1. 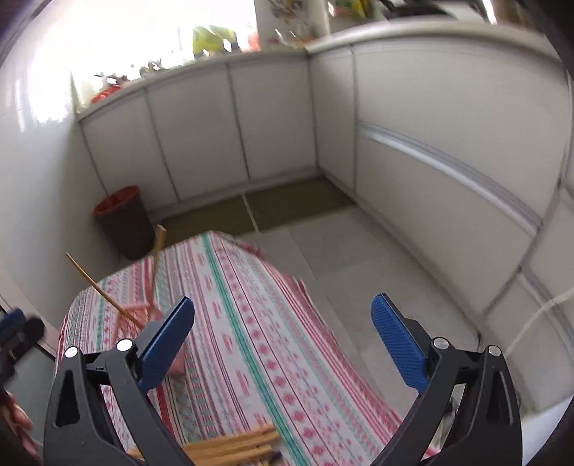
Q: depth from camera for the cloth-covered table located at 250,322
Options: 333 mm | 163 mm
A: 333 mm
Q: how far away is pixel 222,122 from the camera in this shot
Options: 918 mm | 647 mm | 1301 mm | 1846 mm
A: 918 mm
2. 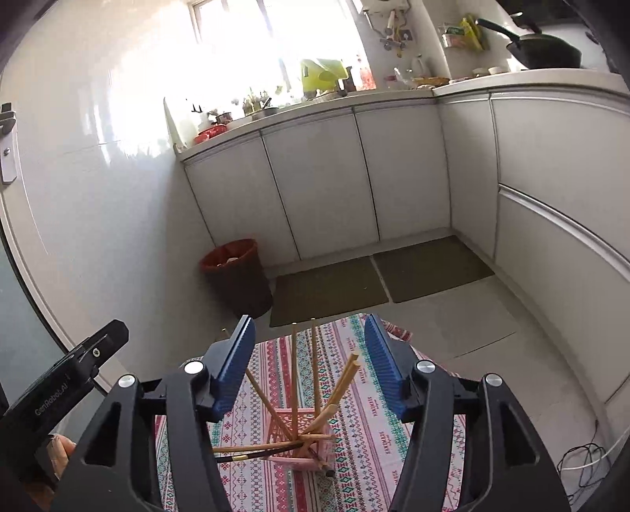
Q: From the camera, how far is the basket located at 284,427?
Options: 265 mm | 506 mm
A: 265 mm
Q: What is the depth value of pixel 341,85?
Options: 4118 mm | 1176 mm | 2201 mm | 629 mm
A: 1176 mm
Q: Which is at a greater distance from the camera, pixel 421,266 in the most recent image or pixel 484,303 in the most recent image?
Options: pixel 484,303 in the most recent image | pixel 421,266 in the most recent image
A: pixel 421,266 in the most recent image
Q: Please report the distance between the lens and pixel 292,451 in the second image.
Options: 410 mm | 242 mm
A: 242 mm
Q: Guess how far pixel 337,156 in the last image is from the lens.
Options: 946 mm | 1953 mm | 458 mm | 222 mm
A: 946 mm
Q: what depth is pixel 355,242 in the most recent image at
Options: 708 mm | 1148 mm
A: 1148 mm
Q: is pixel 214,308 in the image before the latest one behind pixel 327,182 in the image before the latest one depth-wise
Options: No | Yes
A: No
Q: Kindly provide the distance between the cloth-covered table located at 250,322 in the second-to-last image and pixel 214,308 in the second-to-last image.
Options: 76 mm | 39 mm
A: 76 mm
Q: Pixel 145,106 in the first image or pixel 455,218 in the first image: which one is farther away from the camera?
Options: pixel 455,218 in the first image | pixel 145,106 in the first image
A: pixel 145,106 in the first image
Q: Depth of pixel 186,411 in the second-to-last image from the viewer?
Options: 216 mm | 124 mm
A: 216 mm
